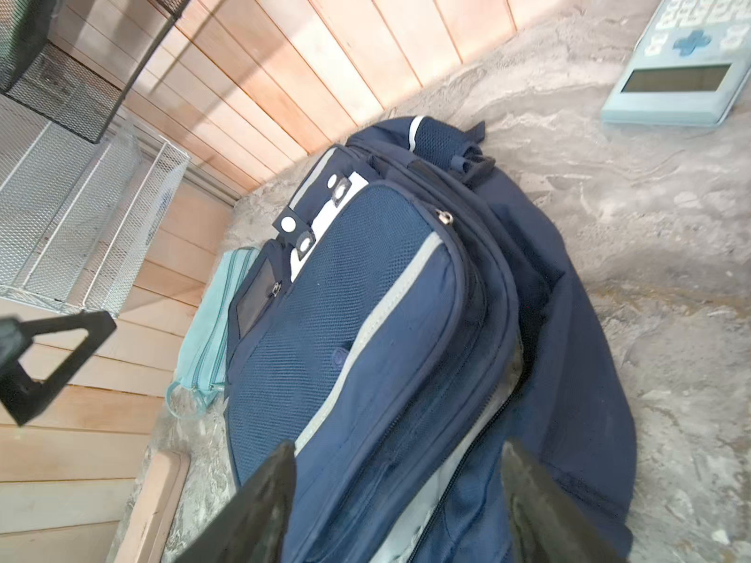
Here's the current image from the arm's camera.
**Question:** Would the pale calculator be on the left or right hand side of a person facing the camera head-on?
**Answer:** left

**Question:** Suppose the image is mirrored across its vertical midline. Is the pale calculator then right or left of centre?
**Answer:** left

